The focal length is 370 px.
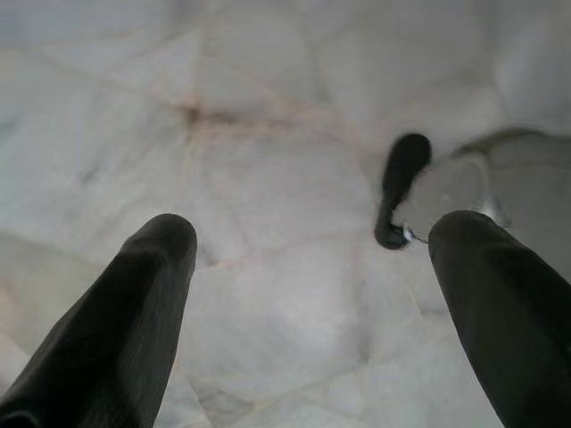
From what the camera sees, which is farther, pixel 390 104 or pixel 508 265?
pixel 390 104

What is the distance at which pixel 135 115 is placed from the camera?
58.4 cm

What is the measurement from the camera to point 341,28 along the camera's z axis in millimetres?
542

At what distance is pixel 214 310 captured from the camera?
635 mm

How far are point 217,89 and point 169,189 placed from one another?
18.3 cm

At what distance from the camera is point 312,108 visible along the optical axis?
0.56 meters

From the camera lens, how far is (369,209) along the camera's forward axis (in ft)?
1.92

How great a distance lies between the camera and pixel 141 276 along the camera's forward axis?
0.07 metres

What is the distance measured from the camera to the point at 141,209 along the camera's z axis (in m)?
0.61

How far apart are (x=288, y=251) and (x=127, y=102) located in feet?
1.19

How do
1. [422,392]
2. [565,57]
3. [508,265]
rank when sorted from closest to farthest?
1. [508,265]
2. [565,57]
3. [422,392]

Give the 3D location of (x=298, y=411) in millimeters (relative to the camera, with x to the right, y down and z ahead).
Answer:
(22, 374, 660)

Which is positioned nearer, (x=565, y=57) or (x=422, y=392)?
(x=565, y=57)

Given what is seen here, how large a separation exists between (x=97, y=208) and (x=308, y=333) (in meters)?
0.43

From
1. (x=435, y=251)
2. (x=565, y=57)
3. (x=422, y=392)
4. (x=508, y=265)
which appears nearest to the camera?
(x=508, y=265)

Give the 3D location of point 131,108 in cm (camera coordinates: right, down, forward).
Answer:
(-25.5, -17.0, 58.2)

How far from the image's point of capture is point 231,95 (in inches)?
22.34

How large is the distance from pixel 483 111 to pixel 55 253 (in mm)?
769

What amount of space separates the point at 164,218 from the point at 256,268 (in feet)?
1.74

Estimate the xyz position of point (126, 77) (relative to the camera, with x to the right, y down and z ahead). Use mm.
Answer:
(-260, -219, 574)

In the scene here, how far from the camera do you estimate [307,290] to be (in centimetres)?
61.9

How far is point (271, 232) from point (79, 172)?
34.7 cm

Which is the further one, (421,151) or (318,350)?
(318,350)
